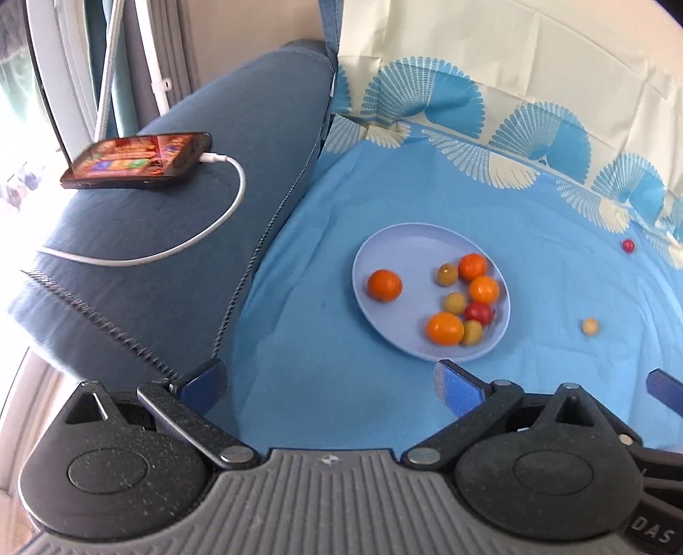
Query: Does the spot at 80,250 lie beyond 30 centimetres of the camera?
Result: nope
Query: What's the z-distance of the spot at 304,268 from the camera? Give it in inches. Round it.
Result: 15 inches
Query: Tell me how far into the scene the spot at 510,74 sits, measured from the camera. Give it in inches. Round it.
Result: 18 inches
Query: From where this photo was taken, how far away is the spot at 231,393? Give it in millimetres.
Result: 275 millimetres
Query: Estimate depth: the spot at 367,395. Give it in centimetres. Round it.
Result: 29 centimetres
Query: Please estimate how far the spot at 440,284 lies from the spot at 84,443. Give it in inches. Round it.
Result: 15 inches
